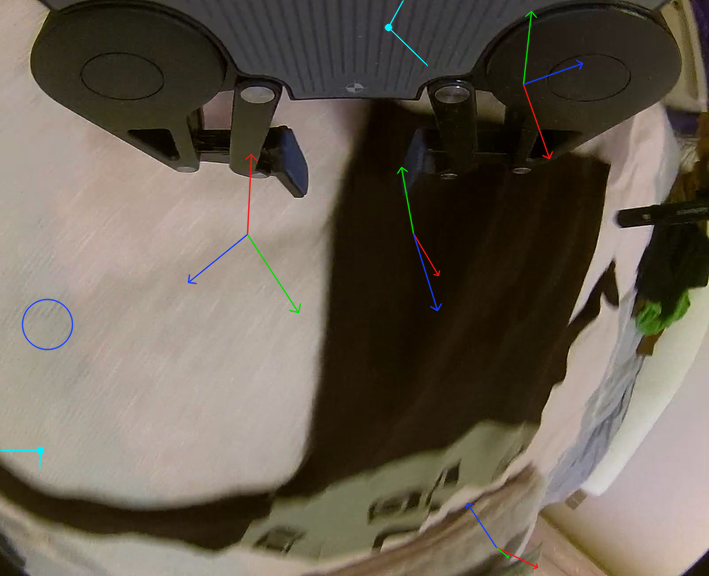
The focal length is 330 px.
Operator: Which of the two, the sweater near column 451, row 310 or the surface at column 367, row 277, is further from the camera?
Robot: sweater near column 451, row 310
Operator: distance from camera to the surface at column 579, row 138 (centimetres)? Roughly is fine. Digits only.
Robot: 7
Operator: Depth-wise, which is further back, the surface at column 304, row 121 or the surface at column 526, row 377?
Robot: surface at column 526, row 377
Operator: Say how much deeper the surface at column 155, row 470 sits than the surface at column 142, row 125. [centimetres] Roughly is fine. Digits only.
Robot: 11
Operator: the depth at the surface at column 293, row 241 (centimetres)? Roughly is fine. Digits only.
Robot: 16
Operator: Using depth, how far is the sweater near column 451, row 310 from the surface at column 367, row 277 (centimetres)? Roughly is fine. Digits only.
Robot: 7
